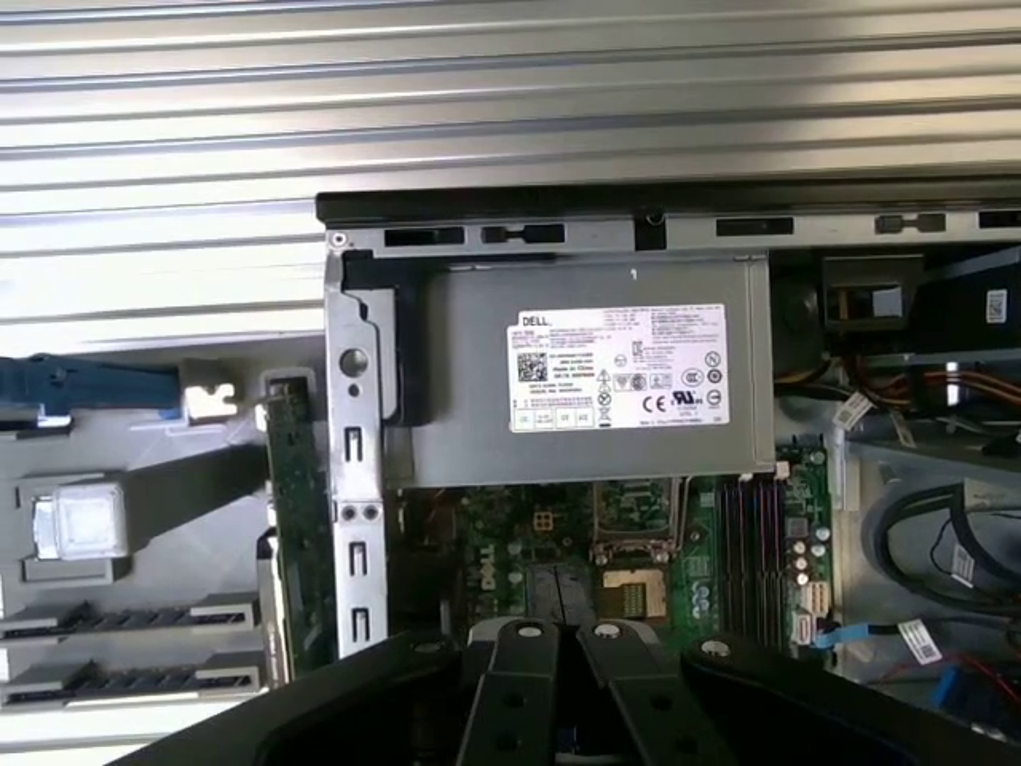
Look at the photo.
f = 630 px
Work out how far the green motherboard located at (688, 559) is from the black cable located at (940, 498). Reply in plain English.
The segment joining the green motherboard located at (688, 559) and the black cable located at (940, 498) has a length of 15.5 cm.
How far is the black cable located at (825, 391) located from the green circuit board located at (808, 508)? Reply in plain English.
The distance from the black cable located at (825, 391) to the green circuit board located at (808, 508) is 6.9 cm.
